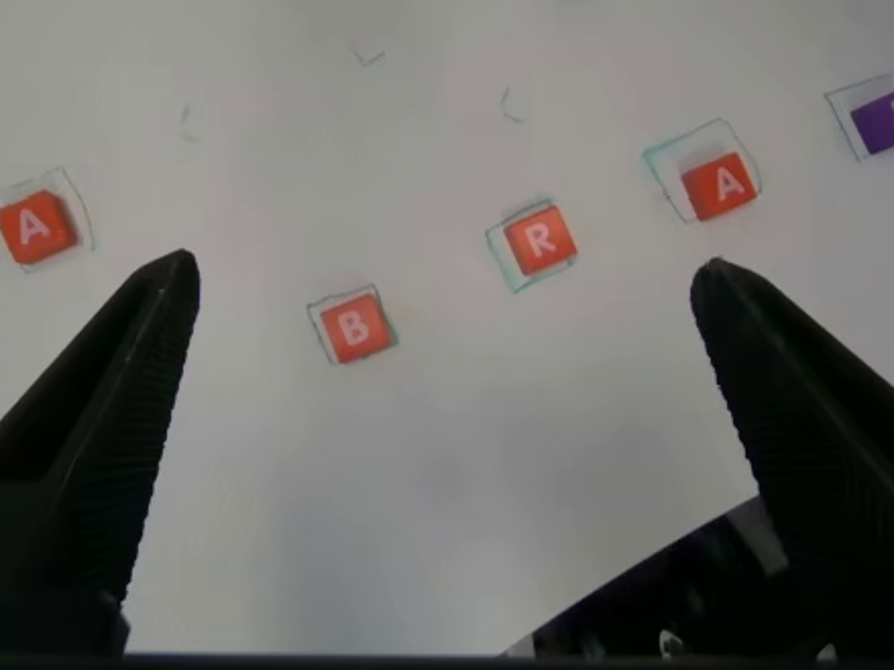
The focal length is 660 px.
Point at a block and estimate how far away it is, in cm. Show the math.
Pixel: (37, 229)
Opposite edges: (7, 241), (66, 214)
Size in the image = sqrt((66 - 7)^2 + (241 - 214)^2) = 65 px
Actual size ≈ 3.3 cm
Distance from the camera = focal length * actual size / size in the image = 660 * 3.3 / 65 = 33.5 cm
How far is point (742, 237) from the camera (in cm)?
38.6
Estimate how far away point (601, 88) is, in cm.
38.8
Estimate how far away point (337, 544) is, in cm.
35.8
